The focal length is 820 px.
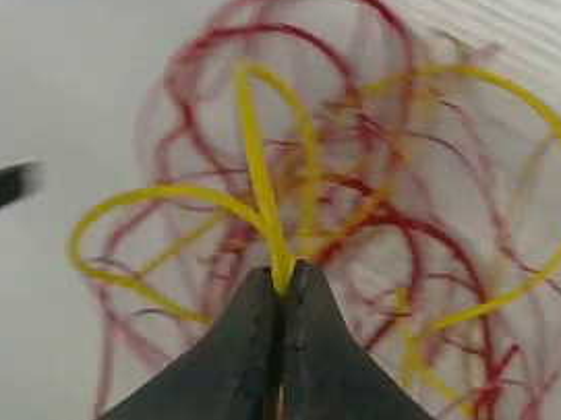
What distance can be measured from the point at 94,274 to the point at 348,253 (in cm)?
11.7

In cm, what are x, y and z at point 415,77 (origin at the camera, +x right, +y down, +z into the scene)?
(4.4, -4.4, 26.6)

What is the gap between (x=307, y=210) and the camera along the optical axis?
0.950ft

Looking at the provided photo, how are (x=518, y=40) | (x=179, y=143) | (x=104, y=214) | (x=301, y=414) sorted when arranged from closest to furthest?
1. (x=301, y=414)
2. (x=518, y=40)
3. (x=179, y=143)
4. (x=104, y=214)

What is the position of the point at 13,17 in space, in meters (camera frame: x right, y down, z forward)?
(-0.113, -0.082, 0.349)

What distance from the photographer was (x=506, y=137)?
254mm

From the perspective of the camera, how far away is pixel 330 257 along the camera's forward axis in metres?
0.288

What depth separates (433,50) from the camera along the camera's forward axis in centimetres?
26.2

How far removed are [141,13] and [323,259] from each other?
0.392 feet

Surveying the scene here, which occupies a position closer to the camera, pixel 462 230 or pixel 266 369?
pixel 266 369

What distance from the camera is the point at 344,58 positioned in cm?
27.8

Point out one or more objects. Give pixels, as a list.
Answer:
- yellow cable [255, 168]

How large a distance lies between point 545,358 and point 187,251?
0.453ft

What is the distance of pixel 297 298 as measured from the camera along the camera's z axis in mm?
121

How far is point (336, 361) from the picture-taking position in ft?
0.316

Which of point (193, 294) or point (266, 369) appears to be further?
point (193, 294)

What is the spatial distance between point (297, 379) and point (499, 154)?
0.596ft

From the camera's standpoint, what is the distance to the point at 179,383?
0.301ft
